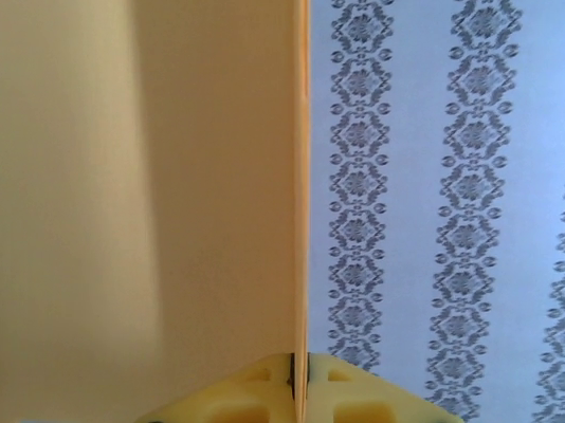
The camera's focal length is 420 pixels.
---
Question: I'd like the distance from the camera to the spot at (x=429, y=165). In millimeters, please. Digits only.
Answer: 486

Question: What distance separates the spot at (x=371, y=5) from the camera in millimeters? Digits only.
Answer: 466

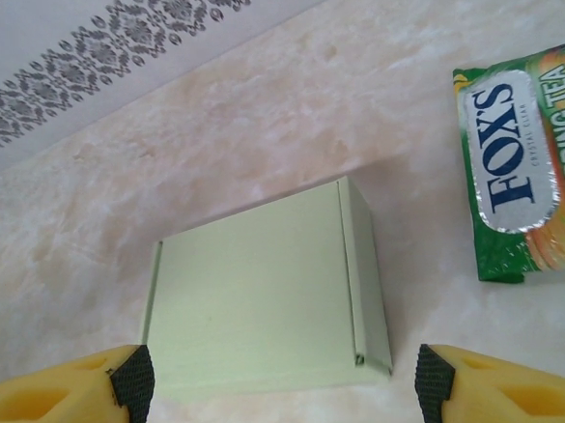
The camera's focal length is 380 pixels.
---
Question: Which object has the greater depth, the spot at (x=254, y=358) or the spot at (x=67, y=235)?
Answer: spot at (x=67, y=235)

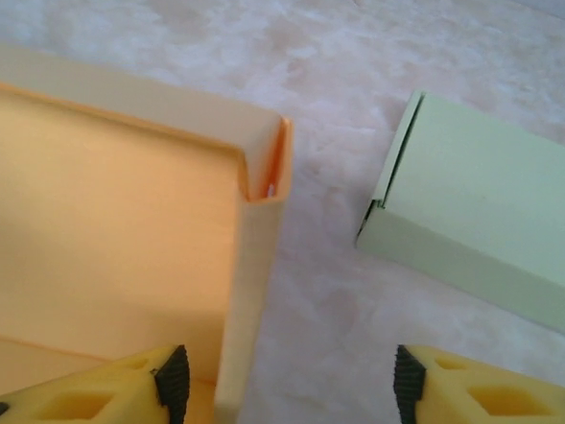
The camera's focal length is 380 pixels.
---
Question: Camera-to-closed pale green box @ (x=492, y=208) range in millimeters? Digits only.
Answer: 203

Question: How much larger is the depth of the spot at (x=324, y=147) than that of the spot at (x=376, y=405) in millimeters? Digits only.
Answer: 85

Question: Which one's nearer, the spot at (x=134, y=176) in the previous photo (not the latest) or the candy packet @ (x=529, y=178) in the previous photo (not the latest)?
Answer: candy packet @ (x=529, y=178) in the previous photo (not the latest)

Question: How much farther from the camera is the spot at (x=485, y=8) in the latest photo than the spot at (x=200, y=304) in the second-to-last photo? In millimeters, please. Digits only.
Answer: 160

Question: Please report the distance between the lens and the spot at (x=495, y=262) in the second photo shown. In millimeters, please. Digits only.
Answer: 183

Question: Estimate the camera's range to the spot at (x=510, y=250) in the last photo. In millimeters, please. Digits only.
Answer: 191

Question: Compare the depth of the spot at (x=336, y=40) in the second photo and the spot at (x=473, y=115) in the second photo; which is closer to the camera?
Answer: spot at (x=473, y=115) in the second photo

